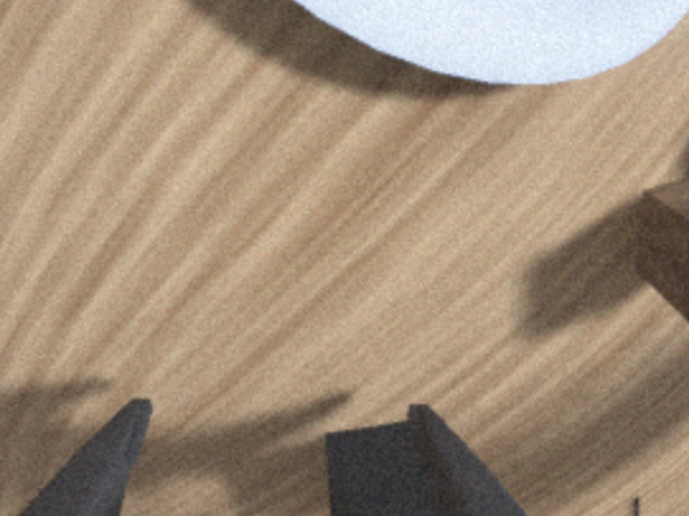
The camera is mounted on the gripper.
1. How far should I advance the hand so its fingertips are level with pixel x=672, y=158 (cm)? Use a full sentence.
The approach depth from the fingertips to pixel x=672, y=158 is about 1.7cm.
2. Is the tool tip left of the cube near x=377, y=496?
Yes
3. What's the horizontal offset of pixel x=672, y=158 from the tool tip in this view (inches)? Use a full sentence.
Measured left/right from the fingertips, pixel x=672, y=158 sits 4.9in right.
